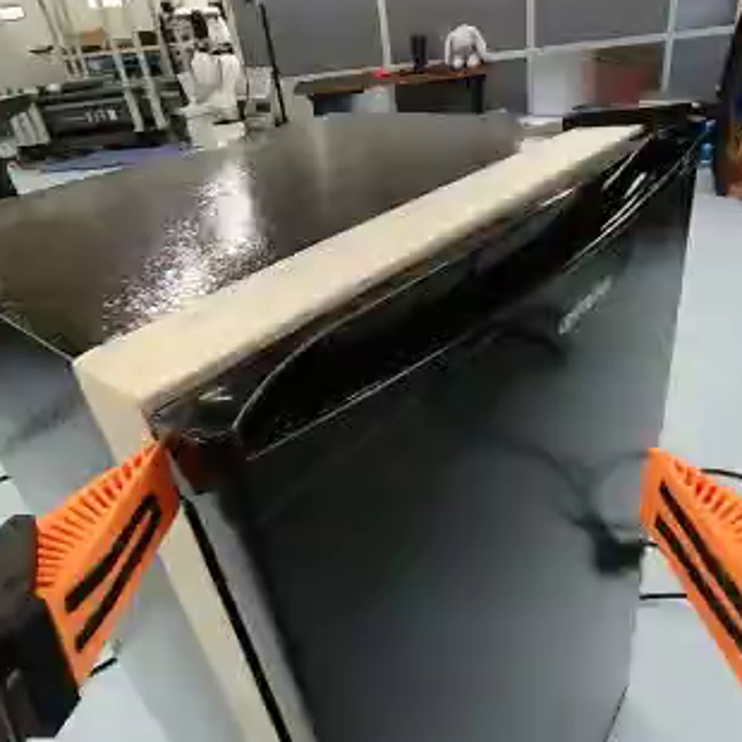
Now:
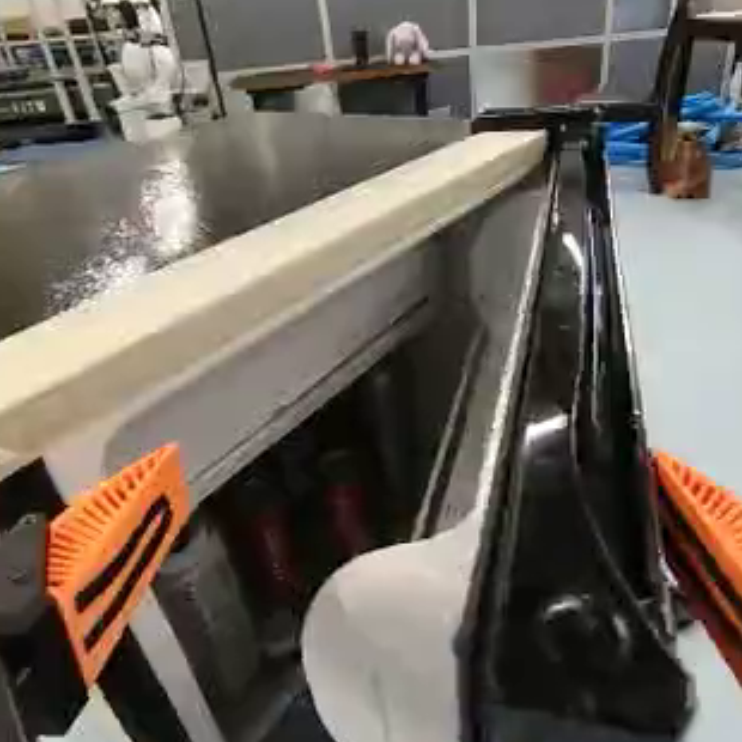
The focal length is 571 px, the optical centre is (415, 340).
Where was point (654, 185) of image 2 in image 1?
[719, 187]
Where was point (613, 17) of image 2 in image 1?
[677, 15]
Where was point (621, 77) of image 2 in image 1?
[684, 76]
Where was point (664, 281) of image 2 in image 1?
[730, 285]
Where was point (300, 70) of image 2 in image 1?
[359, 75]
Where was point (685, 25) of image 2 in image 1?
out of view
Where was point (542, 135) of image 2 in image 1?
[636, 130]
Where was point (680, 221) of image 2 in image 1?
out of view
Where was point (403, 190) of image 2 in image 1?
[503, 184]
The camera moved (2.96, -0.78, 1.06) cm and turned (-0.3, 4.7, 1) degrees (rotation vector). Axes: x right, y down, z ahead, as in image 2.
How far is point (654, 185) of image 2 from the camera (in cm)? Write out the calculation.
In image 1: (719, 187)
Lens distortion: small
Without the rotation = (719, 187) rotated by (0.3, -4.7, -1) degrees = (659, 185)
Disparity in x = 659 - 654 = 5 px, too small to triangulate
Estimated depth ≈ 290.7 cm
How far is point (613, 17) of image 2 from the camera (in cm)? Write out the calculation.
In image 1: (677, 15)
Lens distortion: small
Without the rotation = (677, 15) rotated by (0.3, -4.7, -1) degrees = (617, 18)
Disparity in x = 617 - 613 = 4 px, too small to triangulate
Estimated depth ≈ 346.5 cm
